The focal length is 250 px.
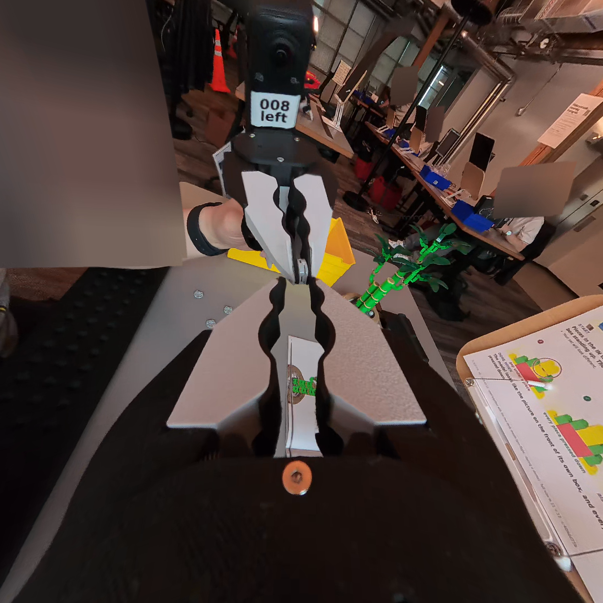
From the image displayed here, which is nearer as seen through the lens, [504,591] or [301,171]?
[504,591]

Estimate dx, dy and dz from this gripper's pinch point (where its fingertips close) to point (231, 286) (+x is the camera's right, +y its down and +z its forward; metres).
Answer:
(-0.140, -0.017, 0.359)

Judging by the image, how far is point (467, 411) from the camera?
67mm

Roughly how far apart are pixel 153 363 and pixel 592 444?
556 millimetres

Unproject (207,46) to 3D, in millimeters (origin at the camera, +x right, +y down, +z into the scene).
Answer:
(-957, -2593, 2573)

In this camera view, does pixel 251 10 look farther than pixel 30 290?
No

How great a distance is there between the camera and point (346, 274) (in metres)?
0.738

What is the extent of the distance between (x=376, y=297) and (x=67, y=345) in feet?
1.590

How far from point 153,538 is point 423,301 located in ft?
8.825

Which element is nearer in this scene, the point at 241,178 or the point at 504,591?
the point at 504,591

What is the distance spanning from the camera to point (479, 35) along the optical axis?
16.294 feet

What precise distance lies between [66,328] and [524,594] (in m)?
0.431

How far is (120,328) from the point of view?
347 millimetres

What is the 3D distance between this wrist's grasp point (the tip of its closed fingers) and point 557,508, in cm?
40.5

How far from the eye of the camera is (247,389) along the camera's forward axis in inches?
2.84

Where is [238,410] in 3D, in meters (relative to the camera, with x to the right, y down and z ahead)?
(-0.016, 0.029, 0.067)

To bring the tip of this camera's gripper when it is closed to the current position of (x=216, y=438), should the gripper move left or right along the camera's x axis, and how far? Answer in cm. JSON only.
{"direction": "left", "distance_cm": 1.9}

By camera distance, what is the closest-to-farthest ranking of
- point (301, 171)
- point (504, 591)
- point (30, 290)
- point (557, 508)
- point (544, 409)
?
point (504, 591) → point (301, 171) → point (557, 508) → point (544, 409) → point (30, 290)

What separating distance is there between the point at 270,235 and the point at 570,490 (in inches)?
17.08

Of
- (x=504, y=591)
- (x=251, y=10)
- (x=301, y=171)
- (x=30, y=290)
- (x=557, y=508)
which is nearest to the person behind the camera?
(x=504, y=591)

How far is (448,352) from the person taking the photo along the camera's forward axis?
2022 millimetres

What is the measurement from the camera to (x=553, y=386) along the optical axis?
34.3cm

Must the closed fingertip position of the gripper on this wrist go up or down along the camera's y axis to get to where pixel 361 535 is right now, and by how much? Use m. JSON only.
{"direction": "down", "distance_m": 0.053}

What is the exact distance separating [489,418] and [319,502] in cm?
43.2

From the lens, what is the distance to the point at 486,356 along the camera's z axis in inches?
16.30

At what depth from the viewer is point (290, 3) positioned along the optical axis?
15.4cm

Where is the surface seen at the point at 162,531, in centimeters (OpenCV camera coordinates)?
(-2.4, 3.9, 4.3)
